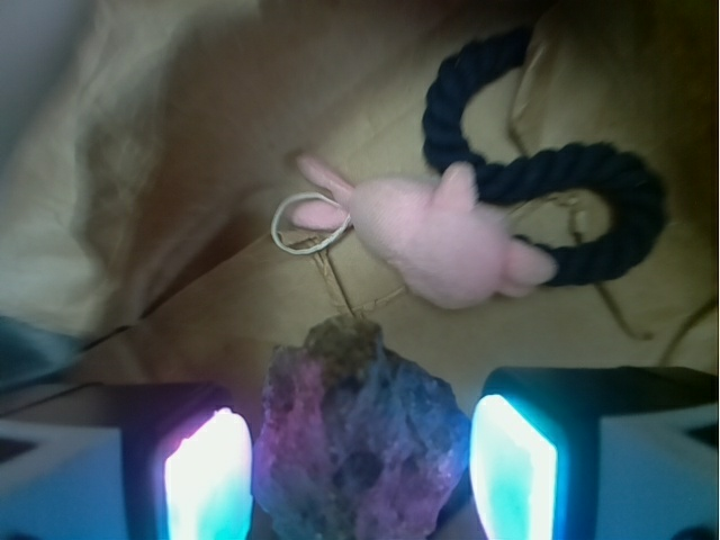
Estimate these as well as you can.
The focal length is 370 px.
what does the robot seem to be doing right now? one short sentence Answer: It seems to be picking up or placing a rough rock.
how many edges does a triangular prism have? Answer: A triangular prism has nine edges.
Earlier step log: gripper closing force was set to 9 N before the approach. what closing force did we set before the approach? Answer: 9 N
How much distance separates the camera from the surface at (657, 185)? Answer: 132 mm.
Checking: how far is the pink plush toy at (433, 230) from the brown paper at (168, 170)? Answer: 100 mm.
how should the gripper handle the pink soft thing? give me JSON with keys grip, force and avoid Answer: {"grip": "pinch around the middle of the body", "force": "low", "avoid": "snagging the thin loop at one end"}
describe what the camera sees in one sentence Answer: A rough rock sits between two glowing gripper fingers, with a small pink plush toy with a pale loop and a dark twisted rope lying on brown paper behind it.
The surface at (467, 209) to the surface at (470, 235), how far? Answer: 9 mm.
